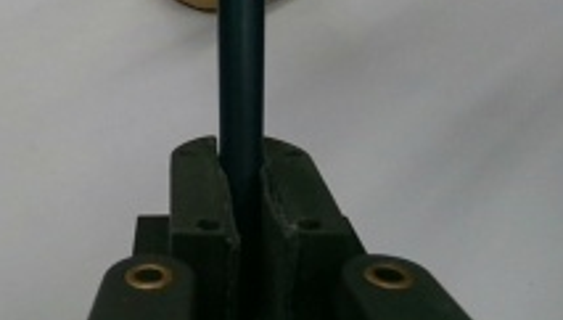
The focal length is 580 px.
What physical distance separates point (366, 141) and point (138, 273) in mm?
181

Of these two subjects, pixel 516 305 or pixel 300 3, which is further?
pixel 300 3

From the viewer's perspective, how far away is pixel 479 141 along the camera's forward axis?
9.64 inches

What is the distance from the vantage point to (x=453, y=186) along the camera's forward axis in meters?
0.226

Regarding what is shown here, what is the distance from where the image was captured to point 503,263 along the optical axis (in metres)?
0.203

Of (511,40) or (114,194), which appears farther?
(511,40)

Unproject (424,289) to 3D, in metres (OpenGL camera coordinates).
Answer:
(0.016, -0.015, -0.070)

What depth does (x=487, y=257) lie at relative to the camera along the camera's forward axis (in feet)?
0.668

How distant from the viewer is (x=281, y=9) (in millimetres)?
316

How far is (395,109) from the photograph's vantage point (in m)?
0.257

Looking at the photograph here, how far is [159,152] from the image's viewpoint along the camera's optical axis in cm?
23.2

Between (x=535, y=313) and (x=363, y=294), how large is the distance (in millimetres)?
141

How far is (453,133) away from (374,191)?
0.159ft

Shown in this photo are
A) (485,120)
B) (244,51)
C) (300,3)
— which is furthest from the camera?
(300,3)

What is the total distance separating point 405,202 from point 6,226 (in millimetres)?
147

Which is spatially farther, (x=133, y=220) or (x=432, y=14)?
(x=432, y=14)

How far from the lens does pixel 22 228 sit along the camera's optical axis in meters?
0.199

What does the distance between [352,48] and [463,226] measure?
4.41 inches

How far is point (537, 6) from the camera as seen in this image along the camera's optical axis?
32.2cm

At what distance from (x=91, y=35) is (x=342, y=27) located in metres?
0.131

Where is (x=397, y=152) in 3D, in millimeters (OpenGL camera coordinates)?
(44, 3, -238)

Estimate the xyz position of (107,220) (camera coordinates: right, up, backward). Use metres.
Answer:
(-0.064, -0.022, -0.204)

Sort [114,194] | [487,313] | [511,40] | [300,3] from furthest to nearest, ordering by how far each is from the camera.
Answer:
[300,3]
[511,40]
[114,194]
[487,313]
